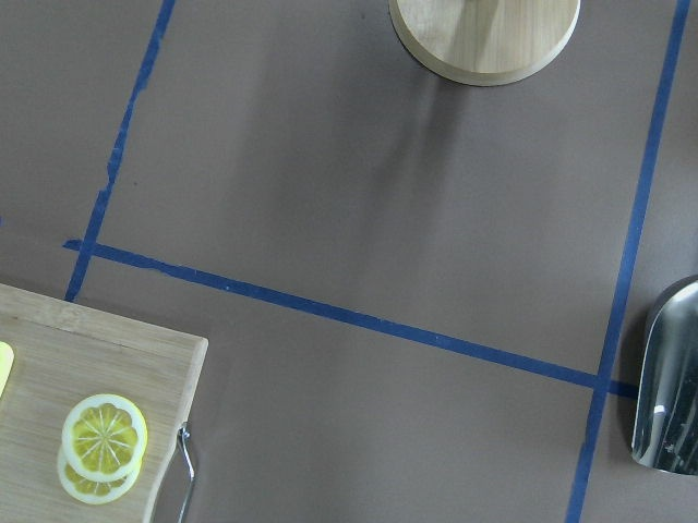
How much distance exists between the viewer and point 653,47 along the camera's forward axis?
1.325 ft

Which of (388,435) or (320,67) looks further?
(320,67)

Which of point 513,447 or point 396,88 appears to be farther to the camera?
point 396,88

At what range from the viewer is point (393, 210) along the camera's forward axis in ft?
1.275

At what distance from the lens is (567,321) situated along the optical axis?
14.91 inches

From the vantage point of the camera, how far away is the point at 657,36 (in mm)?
405

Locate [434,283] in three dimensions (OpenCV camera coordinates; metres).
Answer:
(0.064, 0.018, 0.382)

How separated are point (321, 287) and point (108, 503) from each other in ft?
0.696

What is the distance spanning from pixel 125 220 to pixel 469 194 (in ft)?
0.871

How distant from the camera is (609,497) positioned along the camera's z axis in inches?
14.34

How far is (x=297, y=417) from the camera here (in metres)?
0.371

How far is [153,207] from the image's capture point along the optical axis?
389 millimetres

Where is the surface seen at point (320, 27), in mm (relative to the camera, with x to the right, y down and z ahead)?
(-24, -187, 406)

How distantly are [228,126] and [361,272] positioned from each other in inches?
6.12

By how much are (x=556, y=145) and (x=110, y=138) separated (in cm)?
34.9

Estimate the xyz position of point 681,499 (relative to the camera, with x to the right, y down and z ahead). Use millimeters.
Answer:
(240, 175, 364)

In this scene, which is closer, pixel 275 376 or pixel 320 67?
pixel 275 376

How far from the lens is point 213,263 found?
15.12 inches

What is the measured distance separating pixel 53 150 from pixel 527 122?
14.65 inches

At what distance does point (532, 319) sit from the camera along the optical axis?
379 millimetres

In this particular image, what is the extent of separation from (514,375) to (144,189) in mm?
315
